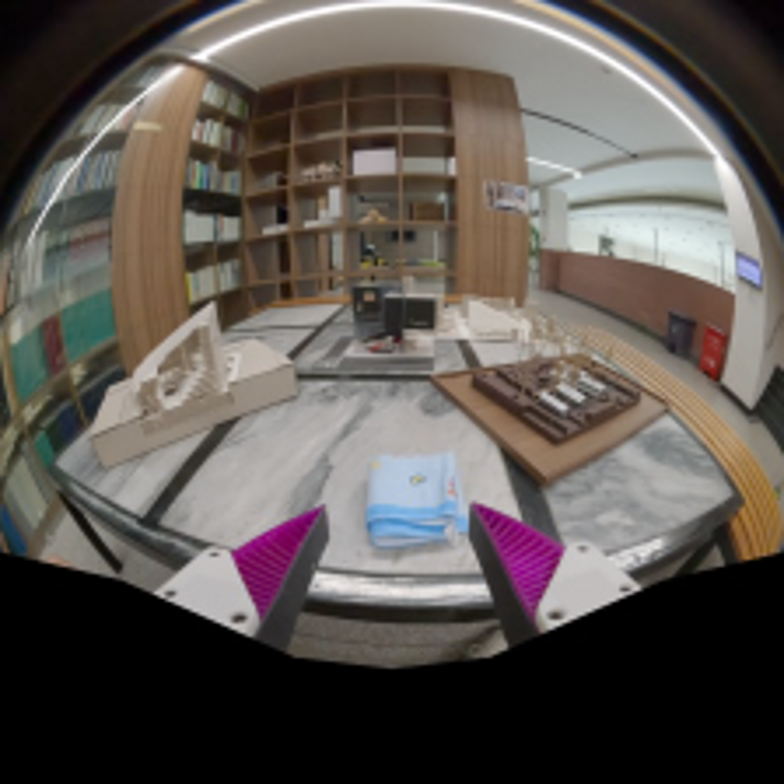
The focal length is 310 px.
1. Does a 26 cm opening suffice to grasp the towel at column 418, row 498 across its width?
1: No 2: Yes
2: Yes
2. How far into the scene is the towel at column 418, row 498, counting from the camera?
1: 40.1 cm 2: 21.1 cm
1: 40.1 cm
